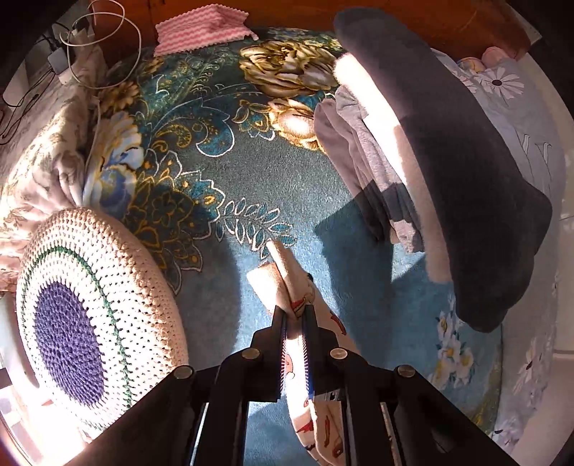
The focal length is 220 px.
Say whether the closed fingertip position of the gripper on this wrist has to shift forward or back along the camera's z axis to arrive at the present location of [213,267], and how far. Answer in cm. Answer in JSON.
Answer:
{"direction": "forward", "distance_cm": 11.4}

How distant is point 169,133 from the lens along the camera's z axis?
25.6 cm

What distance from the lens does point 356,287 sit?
275mm

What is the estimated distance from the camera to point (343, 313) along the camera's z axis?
0.874ft

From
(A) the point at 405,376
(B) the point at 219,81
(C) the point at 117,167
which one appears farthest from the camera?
(B) the point at 219,81

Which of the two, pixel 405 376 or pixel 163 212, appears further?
pixel 163 212

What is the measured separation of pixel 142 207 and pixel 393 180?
1.049 ft

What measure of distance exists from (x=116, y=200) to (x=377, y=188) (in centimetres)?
35.5

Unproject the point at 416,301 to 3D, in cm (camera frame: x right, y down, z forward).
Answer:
(19.1, 7.8, 29.2)

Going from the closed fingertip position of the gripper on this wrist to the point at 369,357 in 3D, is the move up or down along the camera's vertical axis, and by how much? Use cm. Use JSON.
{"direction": "down", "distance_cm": 11.2}

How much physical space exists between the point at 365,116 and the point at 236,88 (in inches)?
8.66

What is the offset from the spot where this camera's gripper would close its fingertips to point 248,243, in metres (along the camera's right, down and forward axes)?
(-0.049, -0.043, 0.126)

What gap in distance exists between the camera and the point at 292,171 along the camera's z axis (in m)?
0.283

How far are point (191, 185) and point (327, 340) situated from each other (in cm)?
24.8

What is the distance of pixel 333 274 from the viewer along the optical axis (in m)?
0.271

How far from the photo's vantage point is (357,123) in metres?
0.243

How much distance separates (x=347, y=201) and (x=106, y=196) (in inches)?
13.57

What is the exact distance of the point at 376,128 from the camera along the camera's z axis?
0.211m

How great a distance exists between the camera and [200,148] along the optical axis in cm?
26.3

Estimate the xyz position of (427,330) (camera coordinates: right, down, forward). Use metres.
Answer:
(0.221, 0.129, 0.289)

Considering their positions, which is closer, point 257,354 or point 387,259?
point 257,354

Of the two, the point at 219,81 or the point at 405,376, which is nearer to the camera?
the point at 405,376

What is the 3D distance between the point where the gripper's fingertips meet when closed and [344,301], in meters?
0.157

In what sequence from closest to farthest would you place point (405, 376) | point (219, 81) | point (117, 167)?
point (405, 376), point (117, 167), point (219, 81)

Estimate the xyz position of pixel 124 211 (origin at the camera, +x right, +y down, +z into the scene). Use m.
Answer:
(-0.219, -0.052, 0.229)

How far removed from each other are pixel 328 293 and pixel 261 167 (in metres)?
0.183

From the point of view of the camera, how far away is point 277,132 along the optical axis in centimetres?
28.9
